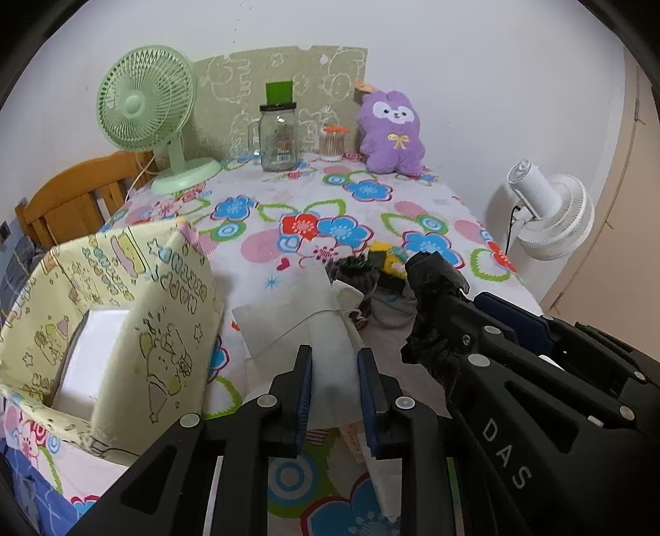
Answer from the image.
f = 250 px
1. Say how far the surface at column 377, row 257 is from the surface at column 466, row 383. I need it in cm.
Roughly 18.3cm.
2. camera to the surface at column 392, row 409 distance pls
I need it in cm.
Roughly 7.2cm.
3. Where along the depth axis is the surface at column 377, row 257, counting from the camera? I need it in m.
Roughly 0.237m.
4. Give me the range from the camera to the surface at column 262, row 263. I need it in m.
Roughly 0.264m.
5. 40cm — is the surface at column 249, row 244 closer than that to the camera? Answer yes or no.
Yes.
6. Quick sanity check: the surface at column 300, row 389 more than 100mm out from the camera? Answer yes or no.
No.
